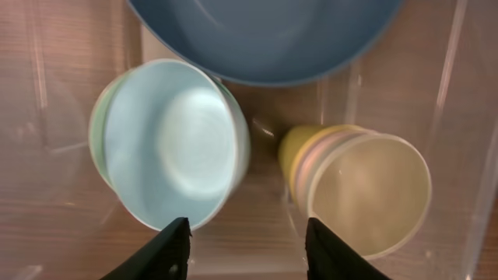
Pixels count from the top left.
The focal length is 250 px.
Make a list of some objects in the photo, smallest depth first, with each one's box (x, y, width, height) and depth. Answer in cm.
1. beige cup: [293, 128, 139, 131], 14.9 cm
2. yellow cup: [279, 124, 83, 78], 19.8 cm
3. light blue cup: [104, 59, 146, 171], 20.4 cm
4. blue bowl: [128, 0, 274, 86], 22.3 cm
5. clear plastic bin: [0, 0, 498, 280], 27.3 cm

